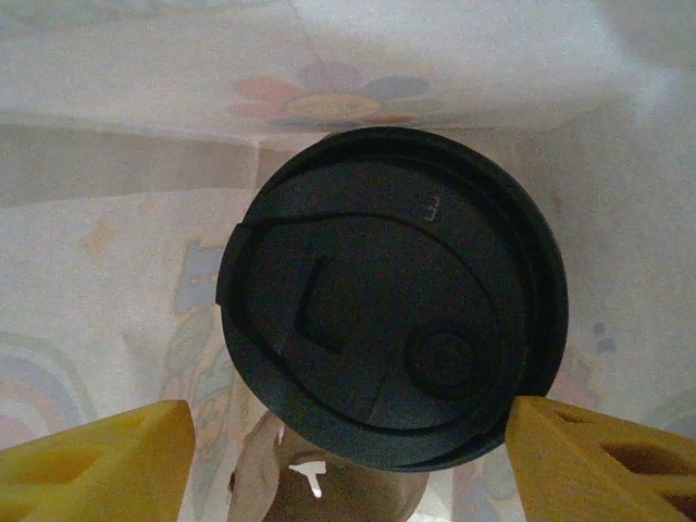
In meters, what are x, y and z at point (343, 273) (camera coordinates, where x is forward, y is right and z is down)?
(0.102, 0.000, 0.003)

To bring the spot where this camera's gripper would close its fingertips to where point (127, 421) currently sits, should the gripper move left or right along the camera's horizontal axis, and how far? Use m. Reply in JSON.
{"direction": "left", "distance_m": 0.043}

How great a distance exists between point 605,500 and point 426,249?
0.054 meters

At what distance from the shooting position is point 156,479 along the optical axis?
0.077m

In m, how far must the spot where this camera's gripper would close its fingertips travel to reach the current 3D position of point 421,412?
0.017

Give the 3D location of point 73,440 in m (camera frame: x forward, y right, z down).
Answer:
(0.073, -0.047, 0.031)

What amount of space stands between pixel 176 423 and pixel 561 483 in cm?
7.3

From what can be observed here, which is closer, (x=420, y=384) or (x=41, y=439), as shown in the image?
(x=41, y=439)

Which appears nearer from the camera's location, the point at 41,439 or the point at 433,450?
the point at 41,439

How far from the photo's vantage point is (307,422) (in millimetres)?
104

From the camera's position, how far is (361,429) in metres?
0.101

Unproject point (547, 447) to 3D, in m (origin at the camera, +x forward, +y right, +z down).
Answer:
(0.077, 0.037, 0.034)

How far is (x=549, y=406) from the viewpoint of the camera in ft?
0.273

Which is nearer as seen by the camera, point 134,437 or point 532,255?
point 134,437

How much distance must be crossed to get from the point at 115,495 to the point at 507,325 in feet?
0.258

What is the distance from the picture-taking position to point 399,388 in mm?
99

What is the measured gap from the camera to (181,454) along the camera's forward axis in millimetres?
88

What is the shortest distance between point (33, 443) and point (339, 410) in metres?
0.061

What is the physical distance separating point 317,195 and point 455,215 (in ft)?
0.107

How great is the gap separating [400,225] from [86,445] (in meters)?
0.073

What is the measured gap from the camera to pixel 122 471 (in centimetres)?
6.6

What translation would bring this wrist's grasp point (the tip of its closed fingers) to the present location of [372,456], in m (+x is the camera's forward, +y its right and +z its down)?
(0.008, 0.005, 0.011)

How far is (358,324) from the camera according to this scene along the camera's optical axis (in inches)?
3.98

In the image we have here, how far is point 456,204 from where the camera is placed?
3.71 inches
